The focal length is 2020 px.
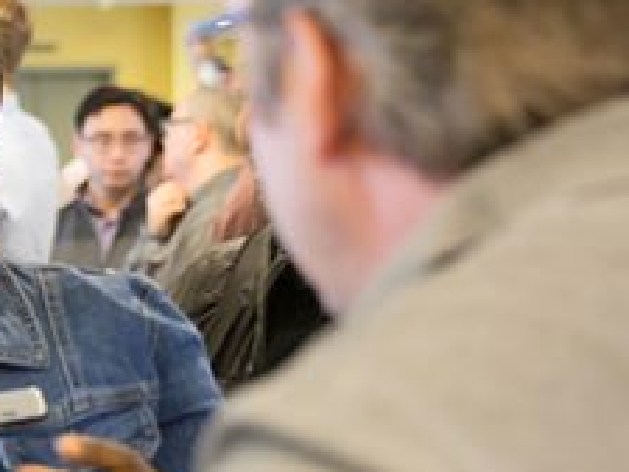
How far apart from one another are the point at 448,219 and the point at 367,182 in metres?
0.06

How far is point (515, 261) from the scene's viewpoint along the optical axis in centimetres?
83

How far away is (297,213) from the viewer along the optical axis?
0.94m

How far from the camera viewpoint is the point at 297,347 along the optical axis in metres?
2.65

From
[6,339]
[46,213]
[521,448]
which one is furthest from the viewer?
[46,213]

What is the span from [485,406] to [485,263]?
3.0 inches

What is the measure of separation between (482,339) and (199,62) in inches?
107

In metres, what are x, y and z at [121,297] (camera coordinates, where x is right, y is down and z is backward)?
(-0.16, 0.05, -1.72)

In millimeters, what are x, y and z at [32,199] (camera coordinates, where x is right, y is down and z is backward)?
(-704, -91, -5003)

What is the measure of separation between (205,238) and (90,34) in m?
17.0

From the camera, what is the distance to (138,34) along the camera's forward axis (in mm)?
20757

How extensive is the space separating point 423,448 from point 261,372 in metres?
1.89

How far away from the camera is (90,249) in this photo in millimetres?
6776

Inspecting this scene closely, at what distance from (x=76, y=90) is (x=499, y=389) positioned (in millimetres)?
20362

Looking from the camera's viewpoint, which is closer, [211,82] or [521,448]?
[521,448]

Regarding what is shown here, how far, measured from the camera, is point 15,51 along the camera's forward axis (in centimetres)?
389

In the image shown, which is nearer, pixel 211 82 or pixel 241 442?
pixel 241 442

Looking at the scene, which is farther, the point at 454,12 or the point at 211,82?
the point at 211,82

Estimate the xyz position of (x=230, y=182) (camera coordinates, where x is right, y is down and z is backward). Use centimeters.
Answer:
(-18, -11, -432)

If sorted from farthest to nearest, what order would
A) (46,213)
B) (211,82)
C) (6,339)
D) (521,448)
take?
(46,213)
(211,82)
(6,339)
(521,448)

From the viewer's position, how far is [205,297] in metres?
2.86

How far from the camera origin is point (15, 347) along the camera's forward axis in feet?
5.43

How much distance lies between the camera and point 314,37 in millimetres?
907
